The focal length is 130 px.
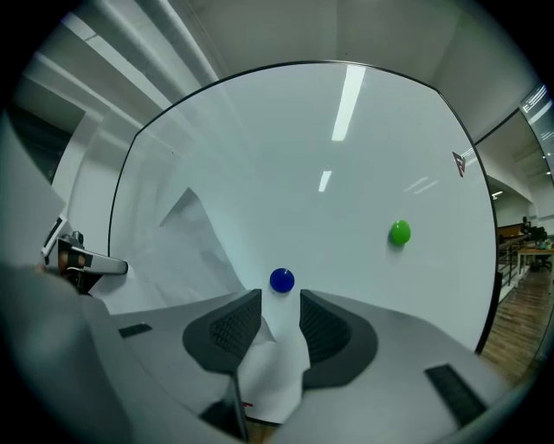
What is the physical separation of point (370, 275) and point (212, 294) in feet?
0.707

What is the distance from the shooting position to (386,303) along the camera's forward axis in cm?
12.4

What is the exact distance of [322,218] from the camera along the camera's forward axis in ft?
0.508

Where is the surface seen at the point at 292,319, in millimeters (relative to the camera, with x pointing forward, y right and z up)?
(144, 17, -121)

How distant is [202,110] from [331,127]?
31.2 cm

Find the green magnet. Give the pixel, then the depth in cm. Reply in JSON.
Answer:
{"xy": [399, 231], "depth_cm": 13.0}

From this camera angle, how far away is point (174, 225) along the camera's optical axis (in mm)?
198

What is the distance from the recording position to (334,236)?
0.490 feet

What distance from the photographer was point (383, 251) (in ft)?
0.444

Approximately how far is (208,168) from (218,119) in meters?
0.126

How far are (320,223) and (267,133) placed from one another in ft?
0.546

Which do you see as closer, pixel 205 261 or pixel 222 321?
pixel 222 321

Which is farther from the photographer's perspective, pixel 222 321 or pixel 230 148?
pixel 230 148

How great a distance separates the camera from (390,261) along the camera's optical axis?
0.431 ft

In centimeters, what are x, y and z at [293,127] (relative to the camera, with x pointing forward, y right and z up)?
(18.1, 2.4, 15.3)

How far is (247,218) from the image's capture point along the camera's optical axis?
173 millimetres

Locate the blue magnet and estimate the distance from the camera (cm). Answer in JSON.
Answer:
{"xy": [281, 280], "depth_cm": 15.0}

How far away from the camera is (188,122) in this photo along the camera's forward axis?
0.242 meters

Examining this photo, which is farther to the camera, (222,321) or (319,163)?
(319,163)
